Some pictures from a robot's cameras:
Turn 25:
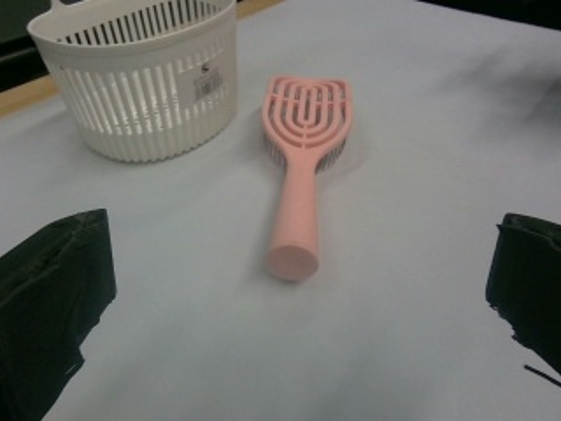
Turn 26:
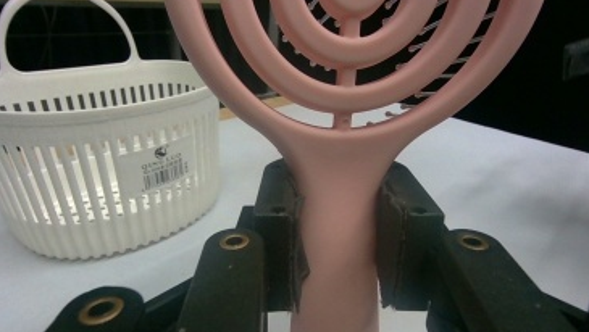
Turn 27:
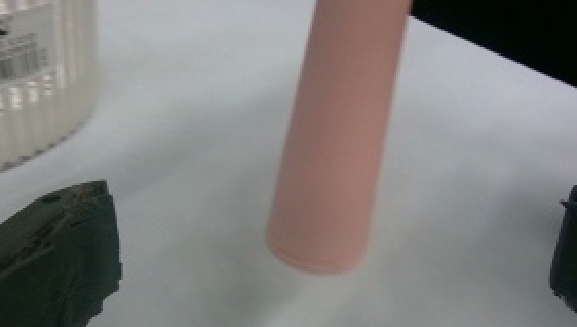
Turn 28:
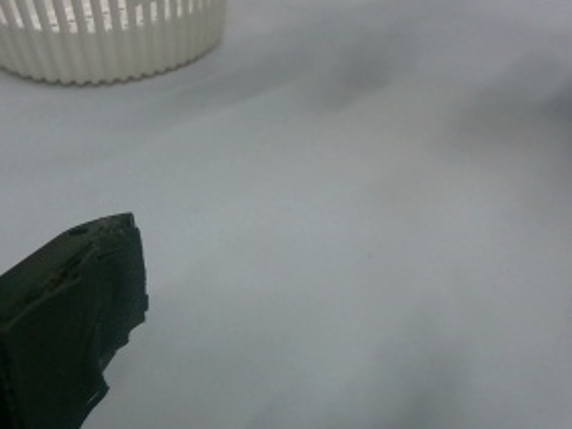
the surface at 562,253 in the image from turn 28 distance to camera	192 millimetres
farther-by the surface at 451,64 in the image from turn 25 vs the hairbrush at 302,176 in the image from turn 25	182 millimetres
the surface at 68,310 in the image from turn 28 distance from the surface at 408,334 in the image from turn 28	118 millimetres
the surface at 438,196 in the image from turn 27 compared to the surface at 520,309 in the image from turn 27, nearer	the surface at 520,309 in the image from turn 27
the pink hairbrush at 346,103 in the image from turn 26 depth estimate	77 millimetres
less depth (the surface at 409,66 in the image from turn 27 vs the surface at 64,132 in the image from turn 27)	the surface at 64,132 in the image from turn 27
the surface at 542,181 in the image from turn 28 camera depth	228 millimetres
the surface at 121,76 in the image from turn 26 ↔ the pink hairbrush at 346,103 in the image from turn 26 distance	264 millimetres
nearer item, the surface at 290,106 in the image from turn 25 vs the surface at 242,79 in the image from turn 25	the surface at 290,106 in the image from turn 25
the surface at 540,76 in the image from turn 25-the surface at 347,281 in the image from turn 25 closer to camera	the surface at 347,281 in the image from turn 25
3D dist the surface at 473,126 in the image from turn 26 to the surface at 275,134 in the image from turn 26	506 millimetres
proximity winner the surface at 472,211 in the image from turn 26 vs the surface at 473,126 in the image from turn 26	the surface at 472,211 in the image from turn 26
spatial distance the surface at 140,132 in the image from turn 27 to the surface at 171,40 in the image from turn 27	124 millimetres
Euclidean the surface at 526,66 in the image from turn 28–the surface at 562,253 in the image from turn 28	203 millimetres
